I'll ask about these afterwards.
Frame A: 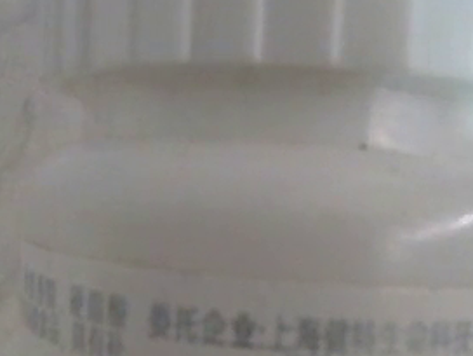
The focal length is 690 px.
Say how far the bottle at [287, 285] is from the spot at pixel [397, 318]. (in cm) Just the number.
0.8
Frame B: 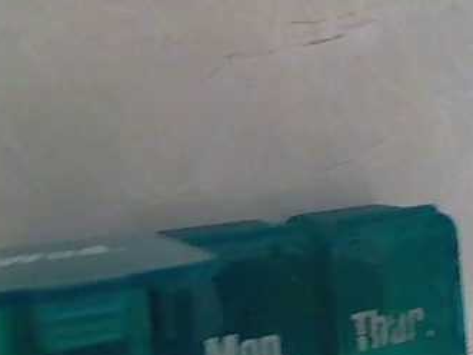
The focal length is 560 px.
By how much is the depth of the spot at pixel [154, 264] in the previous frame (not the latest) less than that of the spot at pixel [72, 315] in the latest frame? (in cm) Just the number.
3.4
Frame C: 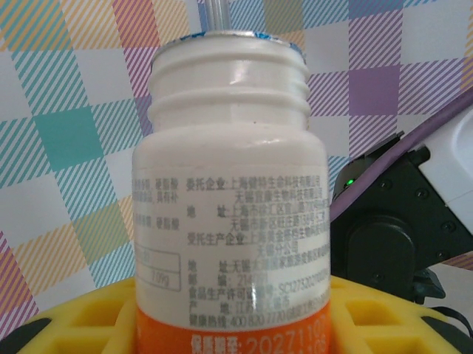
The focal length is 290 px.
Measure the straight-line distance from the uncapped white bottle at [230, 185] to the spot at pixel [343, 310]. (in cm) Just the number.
4.0
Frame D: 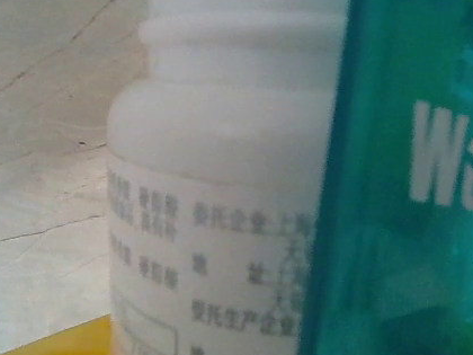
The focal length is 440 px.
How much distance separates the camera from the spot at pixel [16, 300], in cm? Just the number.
13.8
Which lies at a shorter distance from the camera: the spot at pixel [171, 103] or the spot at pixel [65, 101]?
spot at pixel [171, 103]
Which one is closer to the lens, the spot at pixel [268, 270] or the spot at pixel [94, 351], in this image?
spot at pixel [268, 270]
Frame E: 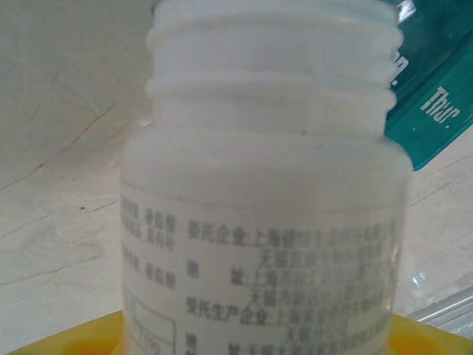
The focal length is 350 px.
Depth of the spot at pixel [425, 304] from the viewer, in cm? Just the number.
27.0
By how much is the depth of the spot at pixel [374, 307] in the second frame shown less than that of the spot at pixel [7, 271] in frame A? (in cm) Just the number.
23.6
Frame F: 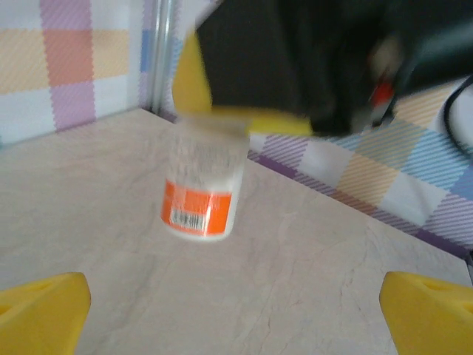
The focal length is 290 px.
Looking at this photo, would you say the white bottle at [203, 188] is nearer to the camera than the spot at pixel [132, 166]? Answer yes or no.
yes
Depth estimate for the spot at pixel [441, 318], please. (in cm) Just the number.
6.6
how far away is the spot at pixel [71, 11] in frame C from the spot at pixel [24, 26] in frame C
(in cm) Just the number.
7.4
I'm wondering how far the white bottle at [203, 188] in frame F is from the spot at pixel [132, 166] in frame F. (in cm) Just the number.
36.4
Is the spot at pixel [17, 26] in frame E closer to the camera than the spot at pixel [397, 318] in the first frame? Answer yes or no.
no
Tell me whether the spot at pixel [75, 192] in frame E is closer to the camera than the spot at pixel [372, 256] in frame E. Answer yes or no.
no
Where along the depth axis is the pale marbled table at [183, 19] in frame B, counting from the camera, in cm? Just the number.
11.2
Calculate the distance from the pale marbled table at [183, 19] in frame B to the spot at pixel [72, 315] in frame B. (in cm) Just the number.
6.1
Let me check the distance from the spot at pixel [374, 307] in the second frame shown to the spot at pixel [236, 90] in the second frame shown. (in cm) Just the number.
4.9
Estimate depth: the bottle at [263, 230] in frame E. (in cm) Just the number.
4.7
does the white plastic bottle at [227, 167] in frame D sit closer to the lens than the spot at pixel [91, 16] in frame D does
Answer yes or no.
yes
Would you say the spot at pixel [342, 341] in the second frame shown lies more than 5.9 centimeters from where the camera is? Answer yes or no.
yes
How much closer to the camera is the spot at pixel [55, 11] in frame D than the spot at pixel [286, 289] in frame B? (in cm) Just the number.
2.4
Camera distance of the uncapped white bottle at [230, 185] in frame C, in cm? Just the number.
5.1
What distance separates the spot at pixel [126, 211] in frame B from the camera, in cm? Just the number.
11.0
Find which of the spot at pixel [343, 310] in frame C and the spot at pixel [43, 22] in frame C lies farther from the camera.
spot at pixel [43, 22] in frame C
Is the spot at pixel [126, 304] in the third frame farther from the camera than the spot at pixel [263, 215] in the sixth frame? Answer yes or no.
no
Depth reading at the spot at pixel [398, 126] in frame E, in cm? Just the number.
9.2
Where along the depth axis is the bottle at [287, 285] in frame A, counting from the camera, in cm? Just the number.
4.7
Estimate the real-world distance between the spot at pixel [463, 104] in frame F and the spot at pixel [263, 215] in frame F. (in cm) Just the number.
36.5
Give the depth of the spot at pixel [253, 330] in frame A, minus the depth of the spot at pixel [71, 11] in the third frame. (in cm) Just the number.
-40.0
